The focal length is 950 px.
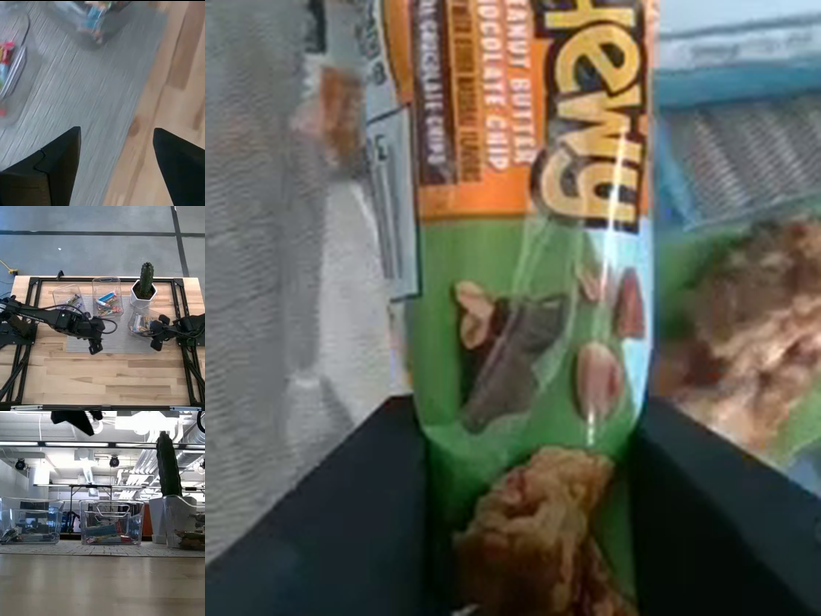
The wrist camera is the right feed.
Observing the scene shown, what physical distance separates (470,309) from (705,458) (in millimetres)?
25

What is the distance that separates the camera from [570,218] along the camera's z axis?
0.091 meters

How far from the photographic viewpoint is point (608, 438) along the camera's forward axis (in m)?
0.091

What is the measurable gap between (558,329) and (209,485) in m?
0.090

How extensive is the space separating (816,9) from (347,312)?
0.305 feet

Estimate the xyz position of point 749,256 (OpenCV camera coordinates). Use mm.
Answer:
(31, -7, 132)

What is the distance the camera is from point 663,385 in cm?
12.5

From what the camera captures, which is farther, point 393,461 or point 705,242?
point 705,242

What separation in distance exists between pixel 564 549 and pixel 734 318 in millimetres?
51

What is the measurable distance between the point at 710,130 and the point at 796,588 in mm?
117

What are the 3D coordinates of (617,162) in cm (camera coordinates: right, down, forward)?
(1.0, -1.4, 9.2)

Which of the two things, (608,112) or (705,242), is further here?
(705,242)

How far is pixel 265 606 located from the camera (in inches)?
2.39

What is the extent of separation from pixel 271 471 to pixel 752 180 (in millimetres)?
97

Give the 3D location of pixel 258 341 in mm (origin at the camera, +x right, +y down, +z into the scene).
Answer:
(-44, 6, 161)

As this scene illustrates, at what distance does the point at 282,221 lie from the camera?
0.543ft

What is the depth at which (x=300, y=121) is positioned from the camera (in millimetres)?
169

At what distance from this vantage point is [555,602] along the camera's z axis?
8.9cm

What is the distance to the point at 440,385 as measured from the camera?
0.090 meters

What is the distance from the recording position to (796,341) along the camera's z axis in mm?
129
